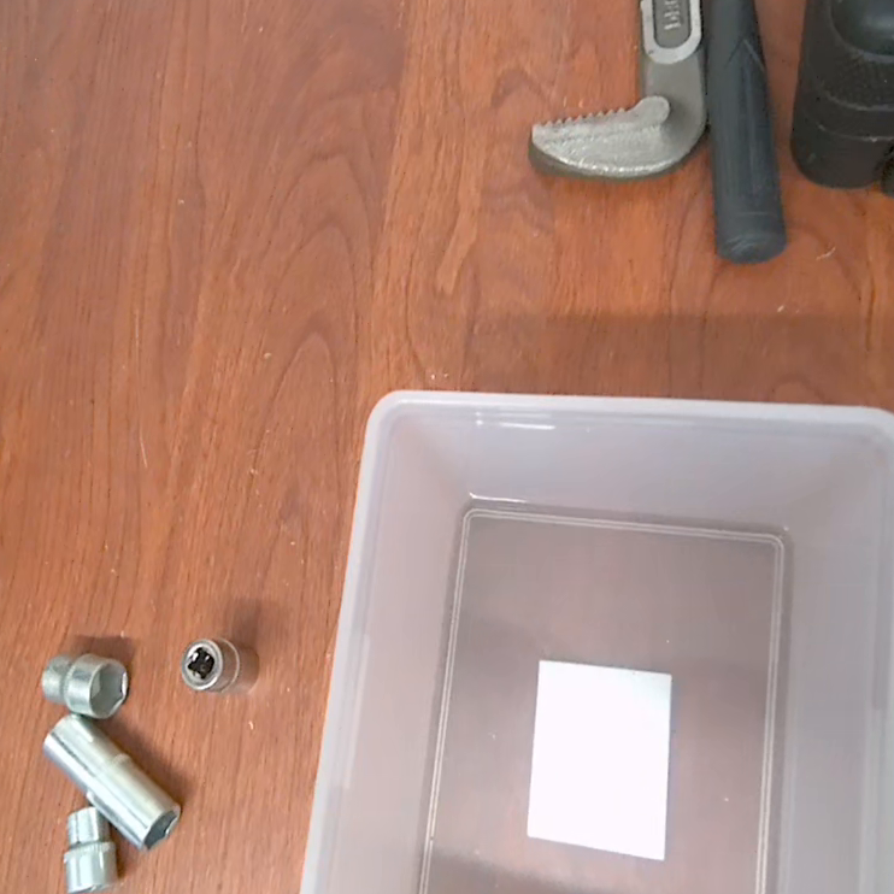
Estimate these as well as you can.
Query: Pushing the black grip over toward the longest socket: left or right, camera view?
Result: left
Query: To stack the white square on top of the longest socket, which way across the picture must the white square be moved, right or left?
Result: left
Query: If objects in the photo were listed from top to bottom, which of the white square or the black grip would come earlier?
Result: the black grip
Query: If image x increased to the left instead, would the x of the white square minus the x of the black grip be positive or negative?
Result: positive
